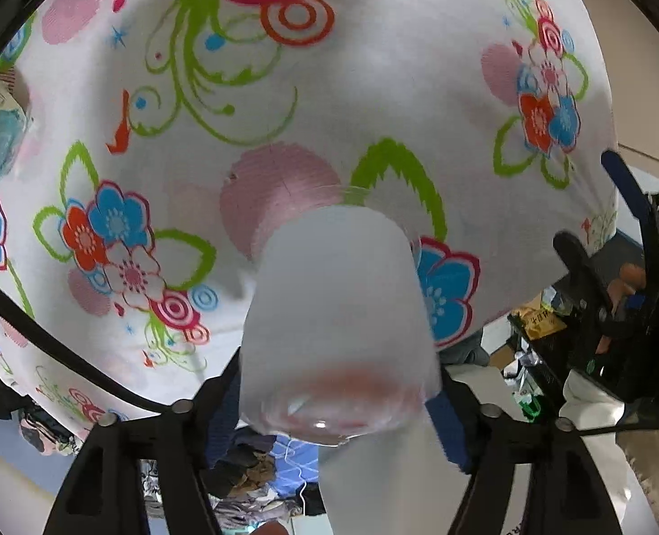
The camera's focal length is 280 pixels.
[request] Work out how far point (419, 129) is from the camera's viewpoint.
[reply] Looks like 11.3 cm.
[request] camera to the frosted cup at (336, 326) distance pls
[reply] Around 7.9 cm.
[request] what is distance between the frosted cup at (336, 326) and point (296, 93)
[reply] Best guess: 9.4 cm.
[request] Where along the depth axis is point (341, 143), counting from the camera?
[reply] Around 11.3 cm.
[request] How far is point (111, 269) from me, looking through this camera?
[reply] Approximately 12.3 cm.
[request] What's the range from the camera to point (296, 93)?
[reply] Roughly 9.9 cm.
